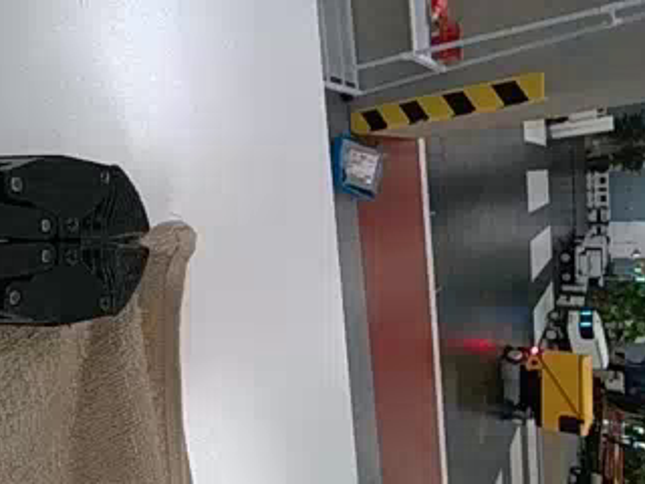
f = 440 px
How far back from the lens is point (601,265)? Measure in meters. Approx. 8.16 metres
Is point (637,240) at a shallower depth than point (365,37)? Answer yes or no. No
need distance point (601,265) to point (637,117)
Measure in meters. Approx. 6.46 metres
